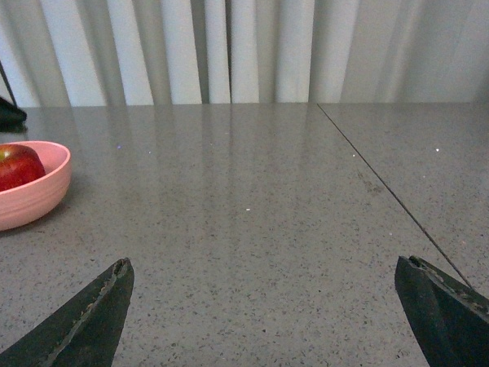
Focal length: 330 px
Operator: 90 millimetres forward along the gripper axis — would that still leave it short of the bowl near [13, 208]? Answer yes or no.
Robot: yes
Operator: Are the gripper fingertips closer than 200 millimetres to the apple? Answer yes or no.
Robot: no
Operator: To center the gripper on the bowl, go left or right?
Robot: Horizontally, the bowl is offset from the gripper to the left.
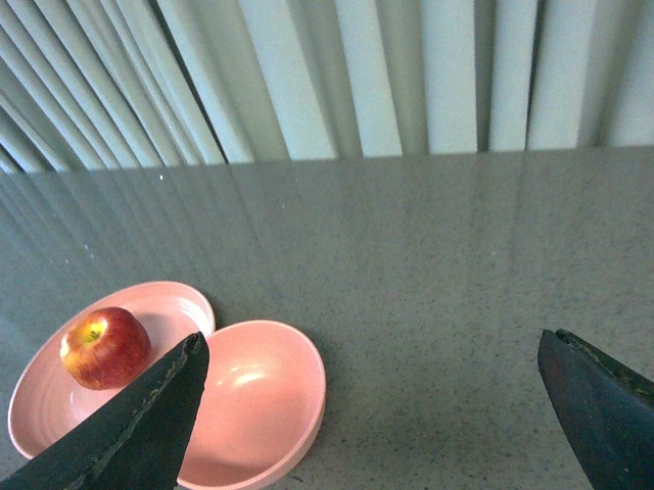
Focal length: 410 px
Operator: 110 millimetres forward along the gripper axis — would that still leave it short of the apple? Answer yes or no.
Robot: yes
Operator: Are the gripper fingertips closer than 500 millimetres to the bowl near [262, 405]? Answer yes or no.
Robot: yes
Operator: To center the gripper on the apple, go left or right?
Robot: Horizontally, the apple is offset from the gripper to the left.
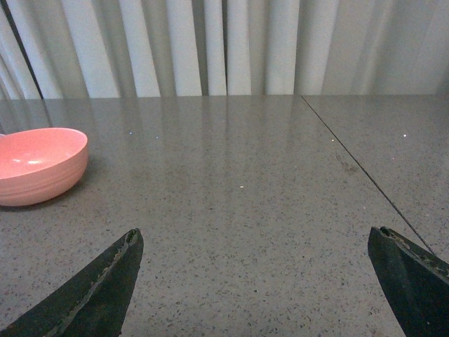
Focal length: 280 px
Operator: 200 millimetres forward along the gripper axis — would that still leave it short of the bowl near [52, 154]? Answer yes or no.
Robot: yes
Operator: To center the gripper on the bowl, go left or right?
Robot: Horizontally, the bowl is offset from the gripper to the left.
